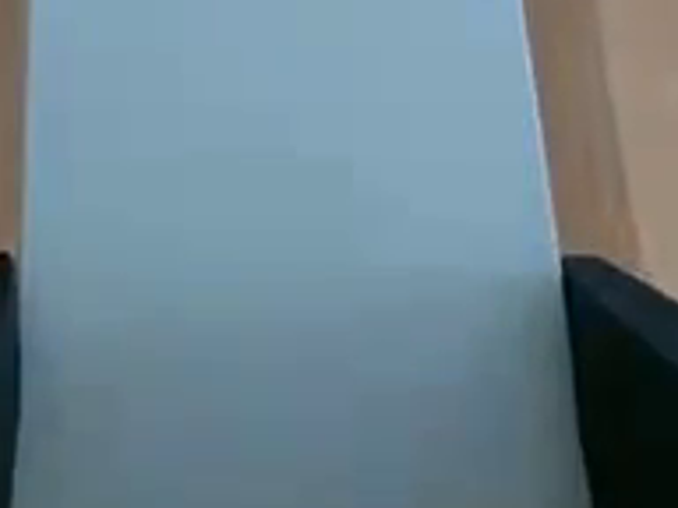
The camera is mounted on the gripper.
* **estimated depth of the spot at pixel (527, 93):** 10.3 cm
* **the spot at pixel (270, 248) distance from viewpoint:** 9.5 cm
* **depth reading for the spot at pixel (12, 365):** 9.0 cm
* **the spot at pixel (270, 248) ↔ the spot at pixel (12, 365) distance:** 2.3 cm
